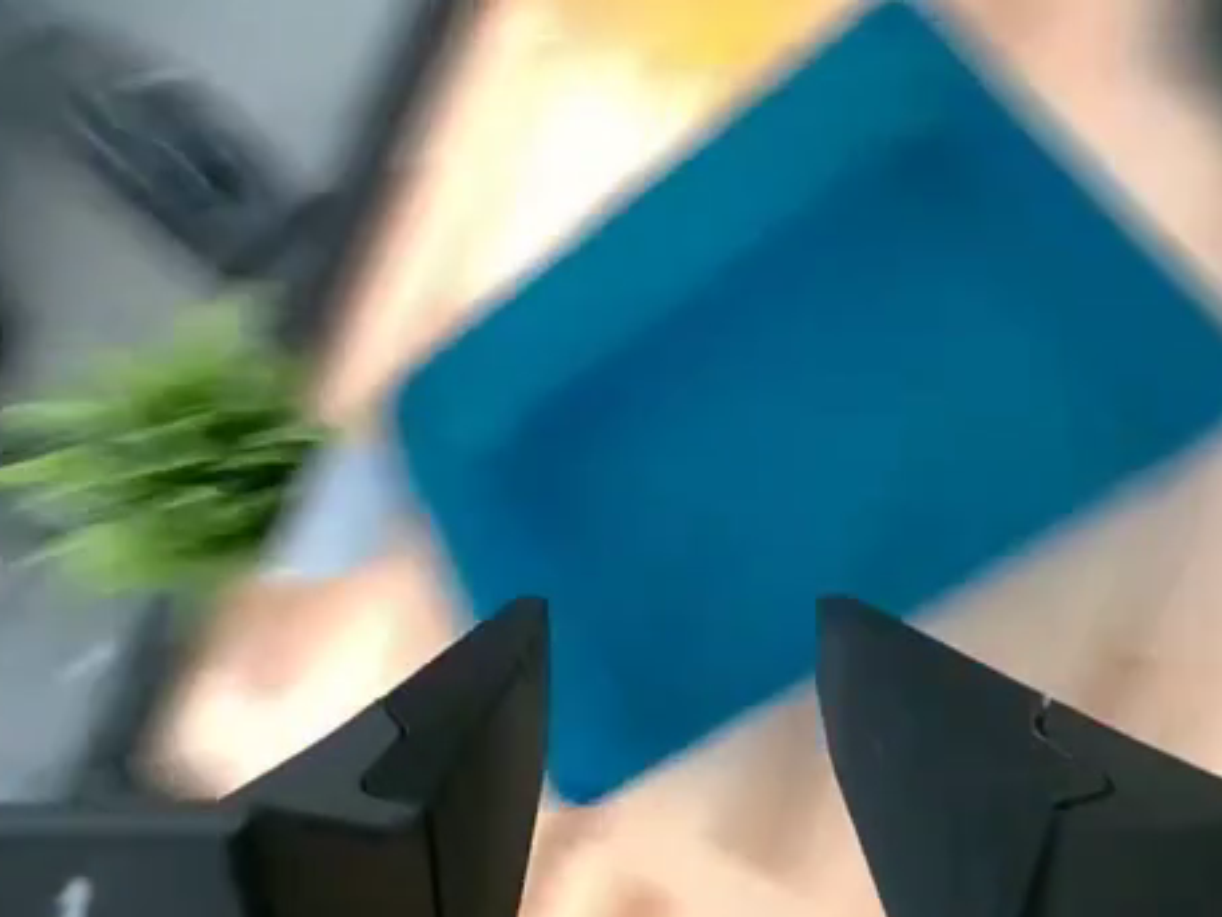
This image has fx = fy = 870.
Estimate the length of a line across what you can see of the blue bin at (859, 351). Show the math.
True size ≈ 26.2 cm
Edges: (461, 577), (1085, 193)
Apparent size = √((1085 - 461)² + (577 - 193)²) = 733 px
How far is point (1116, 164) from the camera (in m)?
0.321
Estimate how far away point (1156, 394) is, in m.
0.280
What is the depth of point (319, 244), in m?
0.458
